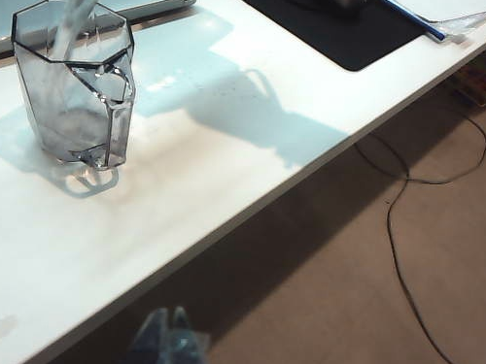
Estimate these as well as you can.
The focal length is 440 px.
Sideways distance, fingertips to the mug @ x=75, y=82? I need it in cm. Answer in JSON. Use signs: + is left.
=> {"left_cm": 8.0}
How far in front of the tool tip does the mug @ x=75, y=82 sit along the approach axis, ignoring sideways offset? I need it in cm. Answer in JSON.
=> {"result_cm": 20.2}
